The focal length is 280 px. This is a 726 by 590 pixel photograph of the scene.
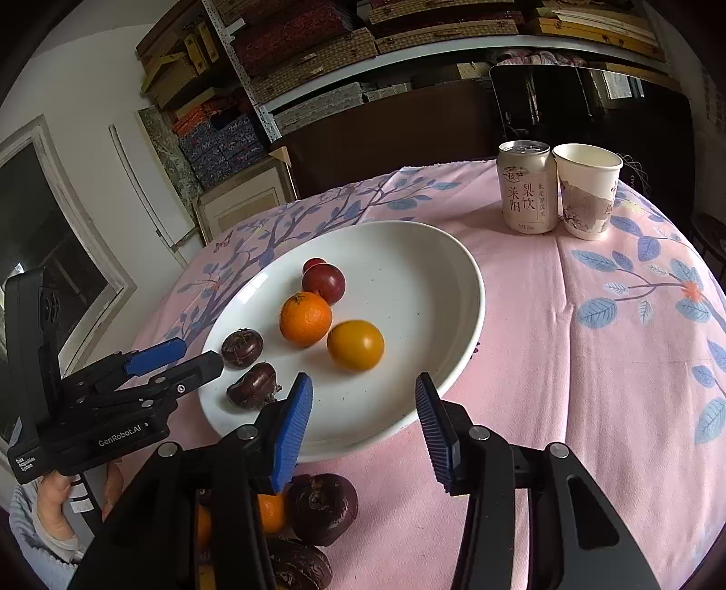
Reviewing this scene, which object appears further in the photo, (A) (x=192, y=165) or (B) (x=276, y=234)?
(A) (x=192, y=165)

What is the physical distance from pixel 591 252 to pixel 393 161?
0.933 metres

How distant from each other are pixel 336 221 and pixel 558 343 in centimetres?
34.7

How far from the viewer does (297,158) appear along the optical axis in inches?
40.94

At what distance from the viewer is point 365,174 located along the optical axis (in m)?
1.026

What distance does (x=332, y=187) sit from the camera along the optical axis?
109.5cm

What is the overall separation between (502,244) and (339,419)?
0.223 m

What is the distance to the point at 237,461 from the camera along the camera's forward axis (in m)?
0.063

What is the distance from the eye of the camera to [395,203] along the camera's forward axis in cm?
38.4

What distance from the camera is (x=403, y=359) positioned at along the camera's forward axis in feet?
0.640

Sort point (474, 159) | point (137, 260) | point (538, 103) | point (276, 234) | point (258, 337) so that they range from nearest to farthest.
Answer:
point (258, 337) < point (276, 234) < point (538, 103) < point (474, 159) < point (137, 260)

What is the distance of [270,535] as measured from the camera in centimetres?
11.8

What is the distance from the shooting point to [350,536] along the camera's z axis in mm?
122

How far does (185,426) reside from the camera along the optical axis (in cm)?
22.3

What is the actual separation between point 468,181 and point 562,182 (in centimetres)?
19.0

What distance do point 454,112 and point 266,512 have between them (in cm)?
110.4

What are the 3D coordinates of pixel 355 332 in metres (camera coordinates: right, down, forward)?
(-0.006, 0.015, 0.186)

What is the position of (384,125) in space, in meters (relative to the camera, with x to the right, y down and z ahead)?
(0.070, -0.687, 0.878)

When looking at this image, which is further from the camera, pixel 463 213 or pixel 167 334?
pixel 167 334

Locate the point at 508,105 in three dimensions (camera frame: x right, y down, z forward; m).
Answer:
(0.469, -0.666, 0.643)

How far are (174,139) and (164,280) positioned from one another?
2.692 feet

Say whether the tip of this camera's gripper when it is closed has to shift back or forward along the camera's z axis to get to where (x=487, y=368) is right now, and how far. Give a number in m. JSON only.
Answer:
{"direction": "forward", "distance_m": 0.042}

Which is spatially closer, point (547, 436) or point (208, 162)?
point (547, 436)

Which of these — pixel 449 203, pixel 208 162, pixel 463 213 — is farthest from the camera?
pixel 208 162

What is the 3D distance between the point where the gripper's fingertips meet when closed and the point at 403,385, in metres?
0.056

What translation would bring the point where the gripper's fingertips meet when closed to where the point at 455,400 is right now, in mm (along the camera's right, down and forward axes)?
(56, 21, 35)

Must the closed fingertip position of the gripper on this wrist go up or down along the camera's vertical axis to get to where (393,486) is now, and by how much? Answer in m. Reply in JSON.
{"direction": "down", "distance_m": 0.066}
